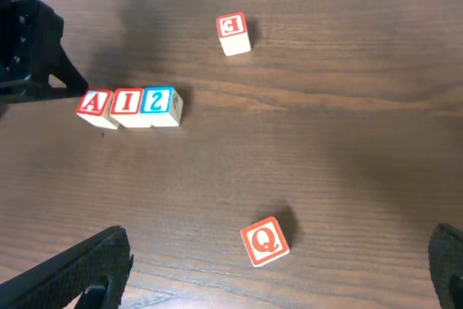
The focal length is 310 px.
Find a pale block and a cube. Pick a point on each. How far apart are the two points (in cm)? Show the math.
Pale block: pixel (162, 101), depth ≈ 29.8 cm
Cube: pixel (232, 28), depth ≈ 32.5 cm
Difference in the image plane ≈ 10.3 cm
Depth difference = 32.5 − 29.8 = 2.7 cm
Straight-line distance = √(difference in the image plane² + depth difference²) = √(10.3² + 2.7²) = 10.6 cm
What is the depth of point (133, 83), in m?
0.346
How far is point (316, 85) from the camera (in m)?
0.324
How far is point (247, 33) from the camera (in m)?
0.324
